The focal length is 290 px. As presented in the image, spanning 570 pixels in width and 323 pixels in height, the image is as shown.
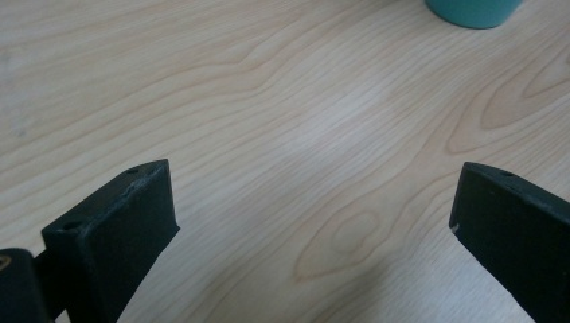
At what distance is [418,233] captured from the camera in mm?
126

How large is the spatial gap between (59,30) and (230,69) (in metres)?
0.121

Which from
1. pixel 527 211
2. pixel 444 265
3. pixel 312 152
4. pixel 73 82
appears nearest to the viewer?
pixel 527 211

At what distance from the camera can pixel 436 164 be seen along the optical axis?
0.144 meters

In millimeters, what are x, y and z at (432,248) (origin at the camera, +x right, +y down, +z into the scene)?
(62, 37, 123)

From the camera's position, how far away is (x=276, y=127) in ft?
0.505

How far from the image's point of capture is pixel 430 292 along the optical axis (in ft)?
0.374

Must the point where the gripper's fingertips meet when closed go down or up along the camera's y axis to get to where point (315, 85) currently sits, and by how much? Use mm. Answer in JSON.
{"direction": "up", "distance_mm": 52}

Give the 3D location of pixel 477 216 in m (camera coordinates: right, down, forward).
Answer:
(0.053, 0.015, 0.080)

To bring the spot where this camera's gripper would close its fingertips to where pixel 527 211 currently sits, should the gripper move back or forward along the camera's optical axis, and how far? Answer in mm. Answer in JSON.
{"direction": "back", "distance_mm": 48}

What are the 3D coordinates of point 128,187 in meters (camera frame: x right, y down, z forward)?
(-0.038, 0.006, 0.070)

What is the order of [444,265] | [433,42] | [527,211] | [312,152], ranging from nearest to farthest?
[527,211] < [444,265] < [312,152] < [433,42]

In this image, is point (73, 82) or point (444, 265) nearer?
point (444, 265)

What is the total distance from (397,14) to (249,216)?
0.582 ft

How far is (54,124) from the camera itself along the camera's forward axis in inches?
5.98

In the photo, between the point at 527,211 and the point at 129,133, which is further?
the point at 129,133

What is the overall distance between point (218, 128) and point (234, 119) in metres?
0.010

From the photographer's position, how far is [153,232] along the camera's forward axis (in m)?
0.078

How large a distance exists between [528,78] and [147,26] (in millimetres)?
244

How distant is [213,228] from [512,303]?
123 mm

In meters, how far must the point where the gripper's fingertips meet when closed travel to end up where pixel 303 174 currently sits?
0.026

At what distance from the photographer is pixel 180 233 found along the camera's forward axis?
0.408 ft

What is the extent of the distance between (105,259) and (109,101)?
12.8 centimetres

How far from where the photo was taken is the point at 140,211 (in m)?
0.072

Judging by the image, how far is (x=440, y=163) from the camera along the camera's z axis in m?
0.144

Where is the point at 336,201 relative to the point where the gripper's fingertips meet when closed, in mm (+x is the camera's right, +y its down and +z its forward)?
(14, 10, 20)

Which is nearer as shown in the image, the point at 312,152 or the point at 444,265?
the point at 444,265
